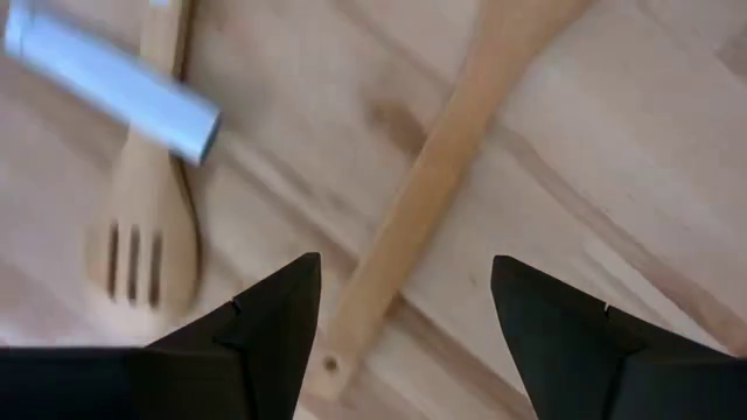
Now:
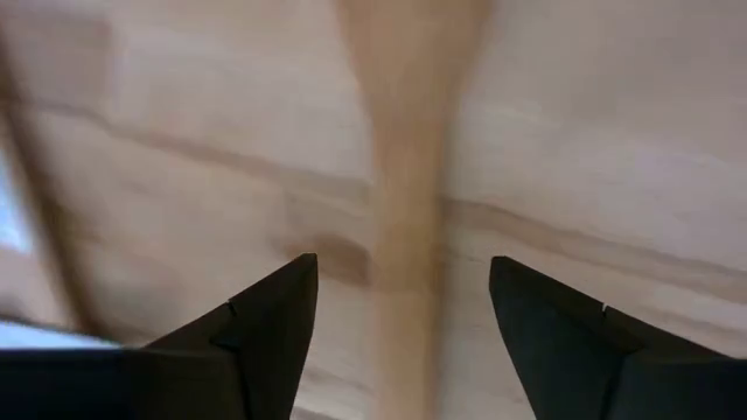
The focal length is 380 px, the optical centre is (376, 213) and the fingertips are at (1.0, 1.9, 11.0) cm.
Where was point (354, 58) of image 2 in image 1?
out of view
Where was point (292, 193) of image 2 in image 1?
[393, 61]
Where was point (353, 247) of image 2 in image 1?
[417, 122]
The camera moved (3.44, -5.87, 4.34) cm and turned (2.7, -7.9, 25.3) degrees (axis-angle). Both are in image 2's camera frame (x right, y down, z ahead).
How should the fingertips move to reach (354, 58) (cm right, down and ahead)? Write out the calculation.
Match in image 1: out of view, so can't triangulate
Depth by eye ≈ 13.0 cm
Right of the camera = (x - centre x) * depth / focal length = (354 - 376) * 13.0 / 380 = -0.8 cm
Down from the camera = (y - centre y) * depth / focal length = (58 - 213) * 13.0 / 380 = -5.3 cm
Offset = (right, down, depth) - fingertips = (-0.8, -5.3, 13.0) - (1.0, 1.9, 11.0) = (-1.8, -7.2, 2.0) cm
If I closed now, would that point be between the fingertips? no
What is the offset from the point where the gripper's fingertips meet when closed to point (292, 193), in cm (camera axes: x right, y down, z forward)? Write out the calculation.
Match in image 1: (393, 61)
Lens distortion: small
Without the rotation = (393, 61) rotated by (-2.7, 7.9, -25.3) degrees = (381, 76)
Parallax in y = 76 - 193 = -117 px
Pixels from centre = 76 - 213 = -137 px
Depth = (focal length * move down - pixels from centre * move ahead) / parallax = (380 * (-5.87) - (-137) * 4.34) / (-117) = (-2230.6 - (-594.58)) / (-117) = -1636.02 / (-117) = 14.0 cm
Right of the camera = (x - centre x) * depth / focal length = (292 - 376) * 14.0 / 380 = -3.1 cm
Down from the camera = (y - centre y) * depth / focal length = (193 - 213) * 14.0 / 380 = -0.7 cm
Offset = (right, down, depth) - fingertips = (-3.1, -0.7, 14.0) - (1.0, 1.9, 11.0) = (-4.1, -2.6, 3.0) cm
If I closed now, would that point be between the fingertips? no
